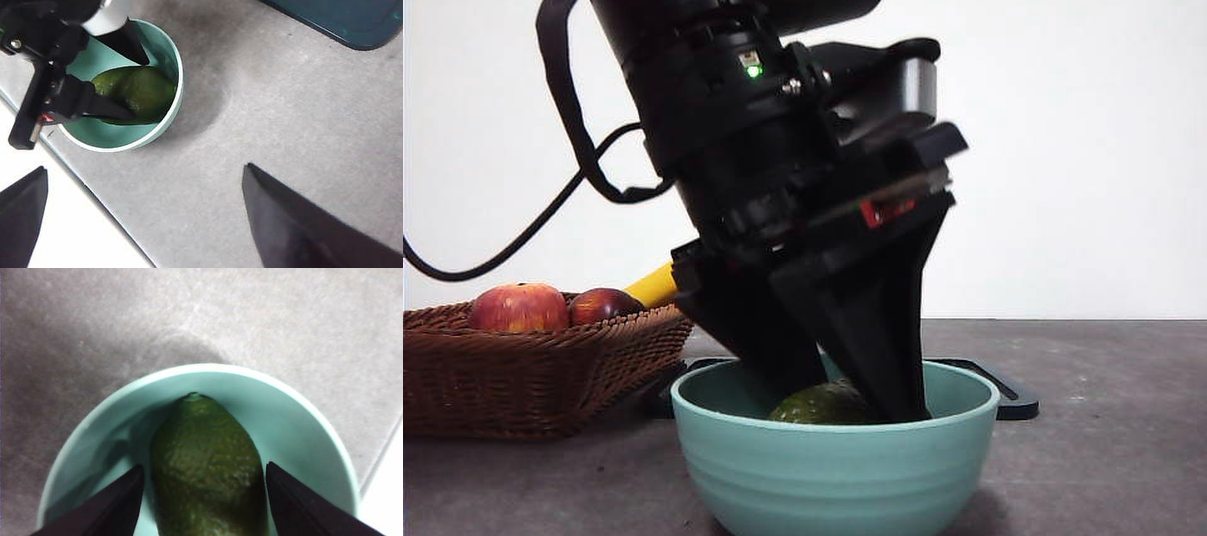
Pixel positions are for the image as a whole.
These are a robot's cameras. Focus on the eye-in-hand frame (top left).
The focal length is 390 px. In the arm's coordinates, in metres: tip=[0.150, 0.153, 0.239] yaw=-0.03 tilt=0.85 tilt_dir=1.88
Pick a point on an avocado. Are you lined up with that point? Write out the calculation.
Avocado: pixel (133, 94)
Where the gripper would land if lowered vertically: (241, 226)
Error right in the picture ≈ -0.070 m
Error up in the picture ≈ 0.099 m
Picture right, in the arm's axes = (cos(yaw), sin(yaw)) = (cos(-0.03), sin(-0.03)) = (1.000, -0.030)
Picture up, in the arm's axes = (-sin(yaw), cos(yaw)) = (0.030, 1.000)
Move = error right * picture right + error up * picture up = -0.070 * (1.000, -0.030) + 0.099 * (0.030, 1.000) = (-0.067, 0.101) m
Goal = tip + move = (0.150, 0.153) + (-0.067, 0.101) = (0.083, 0.254) m
Distance to move = sqrt((-0.067)^2 + 0.101^2) = 0.121 m
Lined up (within 0.02 m)? 0.121 >= 0.02, so no
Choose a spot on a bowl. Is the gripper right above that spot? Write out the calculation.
Bowl: pixel (170, 55)
Where the gripper would land if lowered vertically: (241, 226)
Error right in the picture ≈ -0.040 m
Error up in the picture ≈ 0.136 m
Picture right, in the arm's axes = (cos(yaw), sin(yaw)) = (cos(-0.03), sin(-0.03)) = (1.000, -0.030)
Picture up, in the arm's axes = (-sin(yaw), cos(yaw)) = (0.030, 1.000)
Move = error right * picture right + error up * picture up = -0.040 * (1.000, -0.030) + 0.136 * (0.030, 1.000) = (-0.036, 0.137) m
Goal = tip + move = (0.150, 0.153) + (-0.036, 0.137) = (0.114, 0.290) m
Distance to move = sqrt((-0.036)^2 + 0.137^2) = 0.142 m
Lined up (within 0.02 m)? 0.142 >= 0.02, so no
